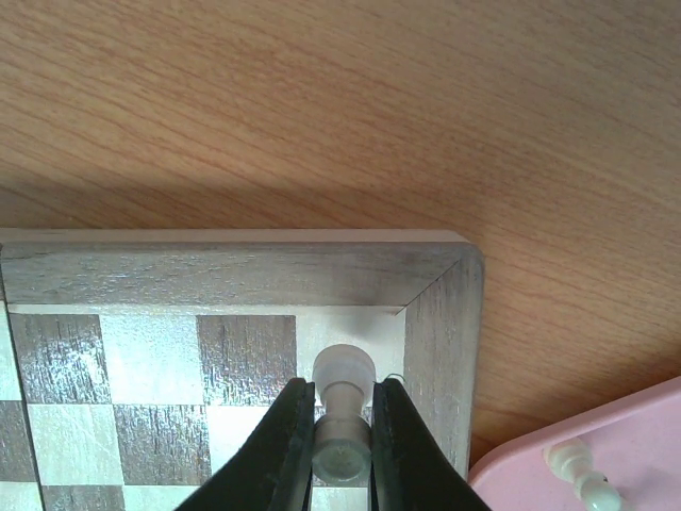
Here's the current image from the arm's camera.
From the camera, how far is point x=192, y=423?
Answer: 0.133 m.
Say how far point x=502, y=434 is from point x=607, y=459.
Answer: 0.041 m.
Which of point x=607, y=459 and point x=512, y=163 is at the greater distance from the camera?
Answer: Point x=607, y=459.
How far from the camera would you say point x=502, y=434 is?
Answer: 0.160 m.
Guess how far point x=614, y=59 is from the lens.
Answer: 0.129 m.
